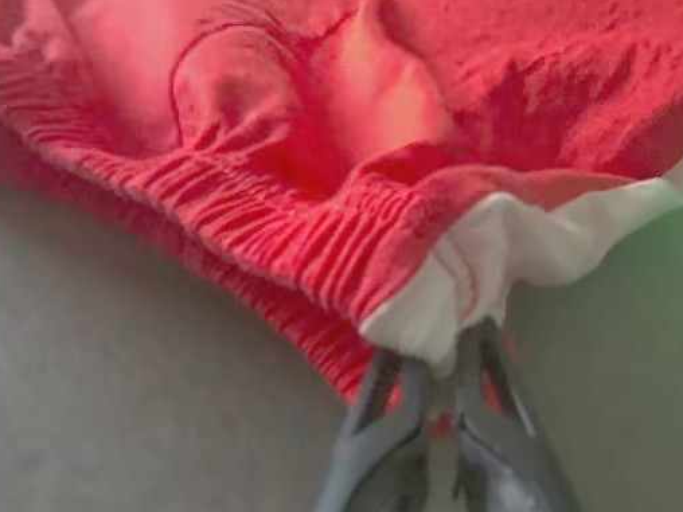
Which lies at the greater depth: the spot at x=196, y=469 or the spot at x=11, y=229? The spot at x=11, y=229.
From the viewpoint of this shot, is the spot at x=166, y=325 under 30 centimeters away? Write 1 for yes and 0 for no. 1
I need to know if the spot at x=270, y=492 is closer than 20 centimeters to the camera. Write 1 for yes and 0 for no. 1
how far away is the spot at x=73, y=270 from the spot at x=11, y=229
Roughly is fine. 2 centimeters.
